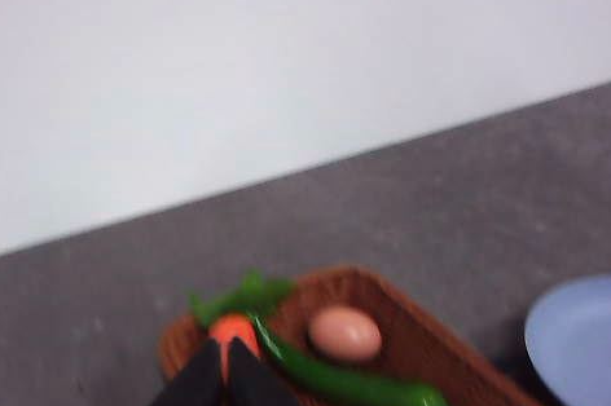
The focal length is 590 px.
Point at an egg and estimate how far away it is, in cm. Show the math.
Position in the image: (342, 331)
Edge pixels: (308, 334), (379, 334)
Apparent size = 379 - 308 = 71 px
Real size ≈ 5.8 cm
Depth = focal length * real size / apparent size = 590 * 5.8 / 71 = 48.2 cm
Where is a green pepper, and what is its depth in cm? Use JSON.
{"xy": [414, 405], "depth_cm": 40.7}
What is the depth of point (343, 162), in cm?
88.8
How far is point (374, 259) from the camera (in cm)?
65.2
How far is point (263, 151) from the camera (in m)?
0.85
